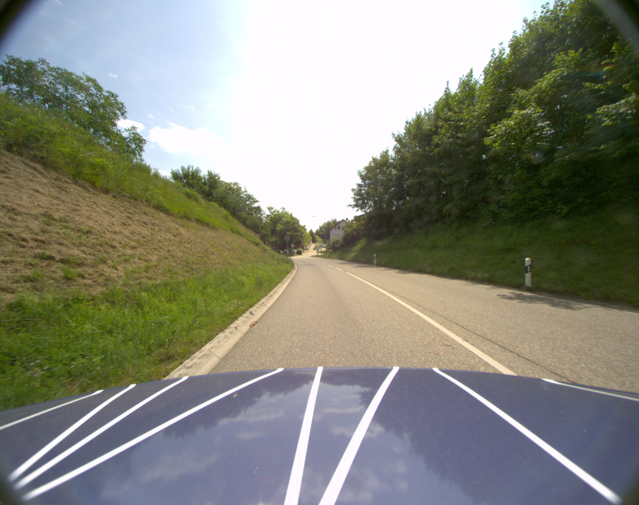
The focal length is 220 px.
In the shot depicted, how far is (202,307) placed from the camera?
5.45 metres

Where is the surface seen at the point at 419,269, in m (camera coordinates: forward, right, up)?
(15.06, 6.63, -0.96)

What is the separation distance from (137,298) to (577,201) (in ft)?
48.3

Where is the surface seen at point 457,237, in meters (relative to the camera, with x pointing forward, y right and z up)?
(14.18, 8.63, 1.09)

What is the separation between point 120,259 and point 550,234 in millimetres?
14438

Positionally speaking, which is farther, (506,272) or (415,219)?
(415,219)

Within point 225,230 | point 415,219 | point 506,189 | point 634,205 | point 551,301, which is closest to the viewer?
point 551,301

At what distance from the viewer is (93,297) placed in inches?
151

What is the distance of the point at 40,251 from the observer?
12.3 feet

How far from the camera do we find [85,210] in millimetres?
5736

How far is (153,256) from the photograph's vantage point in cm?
641

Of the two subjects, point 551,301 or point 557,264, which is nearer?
point 551,301

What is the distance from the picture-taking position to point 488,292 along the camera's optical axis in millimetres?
8150

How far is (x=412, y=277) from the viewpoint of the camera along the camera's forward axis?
12.8 m

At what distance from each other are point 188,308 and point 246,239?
17.0m

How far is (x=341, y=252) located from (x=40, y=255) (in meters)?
38.4

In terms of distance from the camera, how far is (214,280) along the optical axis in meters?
7.13

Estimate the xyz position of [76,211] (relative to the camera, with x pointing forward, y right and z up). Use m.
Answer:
(5.40, -5.88, 1.05)

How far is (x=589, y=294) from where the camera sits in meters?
6.42

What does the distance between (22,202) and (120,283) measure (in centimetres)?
240

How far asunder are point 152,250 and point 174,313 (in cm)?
299

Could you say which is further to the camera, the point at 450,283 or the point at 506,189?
the point at 506,189

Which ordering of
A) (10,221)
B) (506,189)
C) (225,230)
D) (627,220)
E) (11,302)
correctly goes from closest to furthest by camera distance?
(11,302)
(10,221)
(627,220)
(506,189)
(225,230)
